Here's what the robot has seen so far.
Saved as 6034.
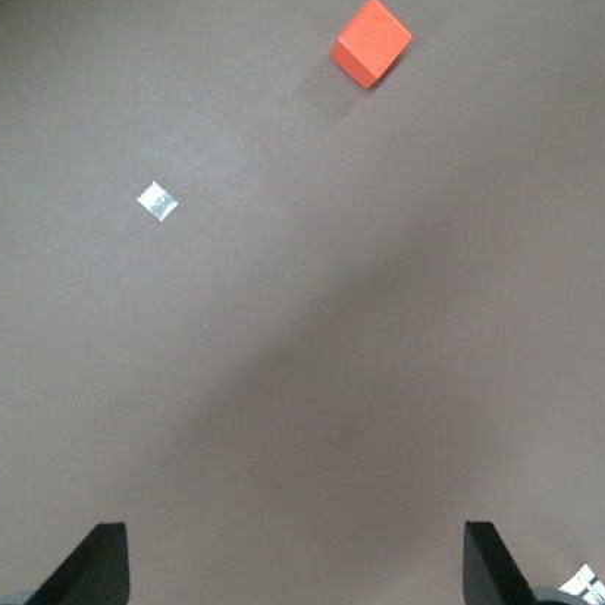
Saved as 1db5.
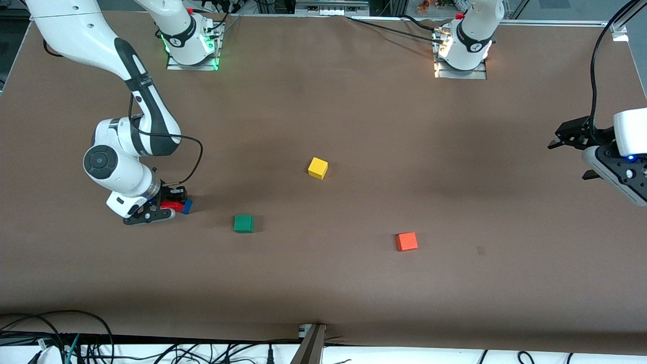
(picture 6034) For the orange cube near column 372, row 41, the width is 6 centimetres.
